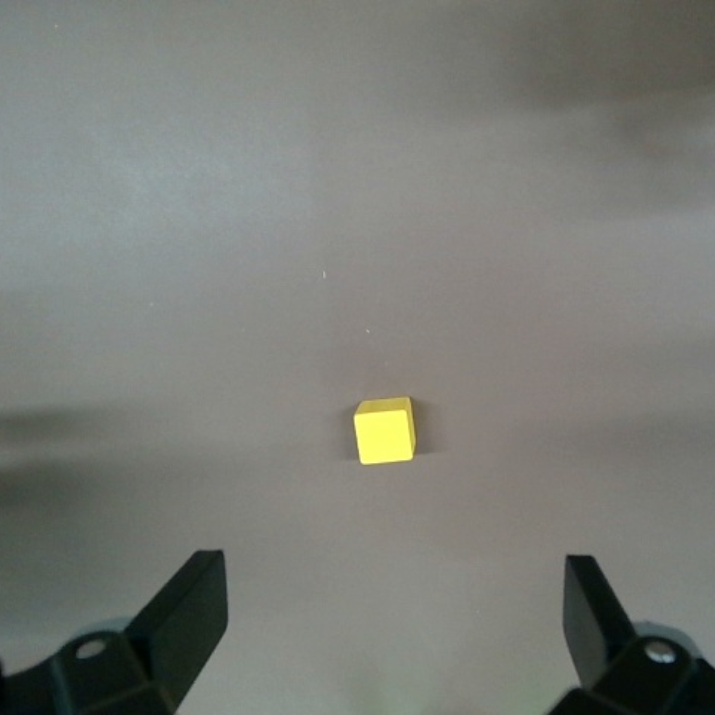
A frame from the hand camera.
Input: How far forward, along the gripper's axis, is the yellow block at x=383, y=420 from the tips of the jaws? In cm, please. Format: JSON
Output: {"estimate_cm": 36.2}
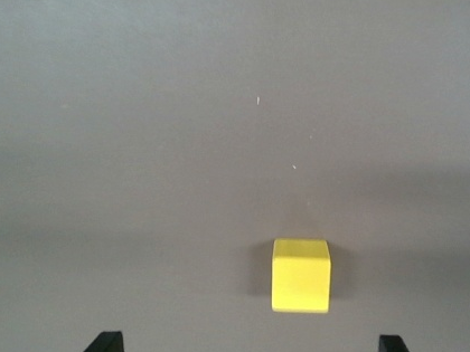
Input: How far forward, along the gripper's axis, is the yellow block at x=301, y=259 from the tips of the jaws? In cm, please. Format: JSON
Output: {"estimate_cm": 19.7}
